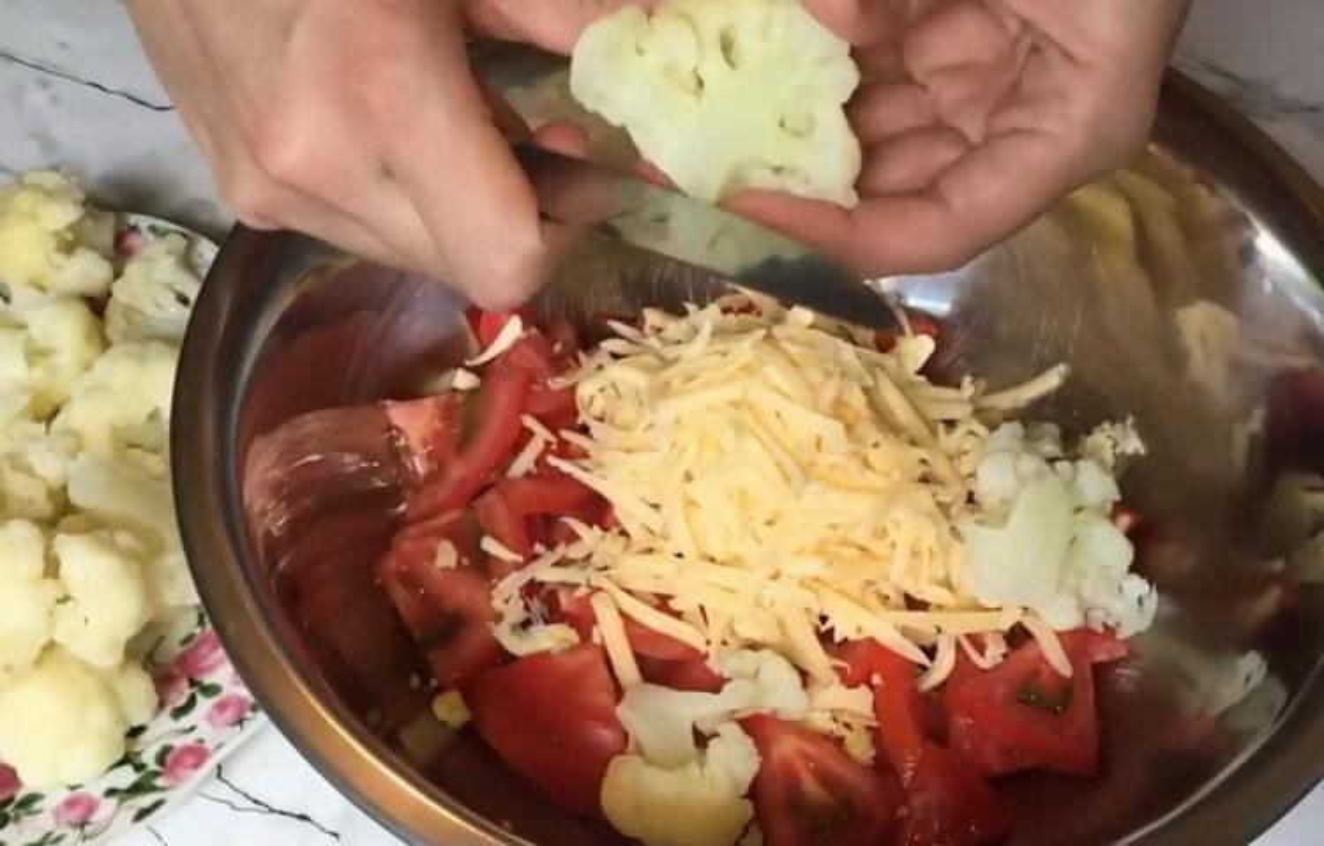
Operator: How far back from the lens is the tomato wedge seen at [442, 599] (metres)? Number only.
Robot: 0.598
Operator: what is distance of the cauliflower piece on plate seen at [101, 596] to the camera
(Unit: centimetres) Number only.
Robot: 58.0
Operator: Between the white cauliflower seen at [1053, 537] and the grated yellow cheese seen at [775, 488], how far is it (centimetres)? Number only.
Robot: 6.7
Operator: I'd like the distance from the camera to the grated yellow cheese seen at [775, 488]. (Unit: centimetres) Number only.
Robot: 59.2
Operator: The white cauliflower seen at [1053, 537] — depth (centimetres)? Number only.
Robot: 59.5
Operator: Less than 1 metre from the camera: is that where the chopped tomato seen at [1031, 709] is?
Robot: Yes.
